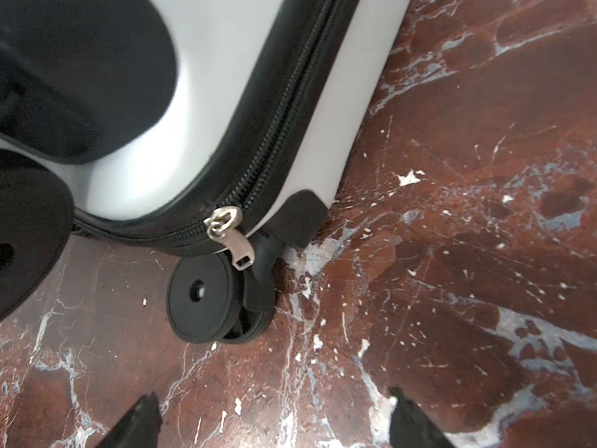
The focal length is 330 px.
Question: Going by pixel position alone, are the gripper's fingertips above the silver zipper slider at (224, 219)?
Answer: no

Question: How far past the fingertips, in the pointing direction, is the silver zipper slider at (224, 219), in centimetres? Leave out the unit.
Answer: 5.8

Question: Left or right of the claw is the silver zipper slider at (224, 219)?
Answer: left

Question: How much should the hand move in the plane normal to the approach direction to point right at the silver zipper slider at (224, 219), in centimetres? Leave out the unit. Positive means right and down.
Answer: (-1.6, -2.9)

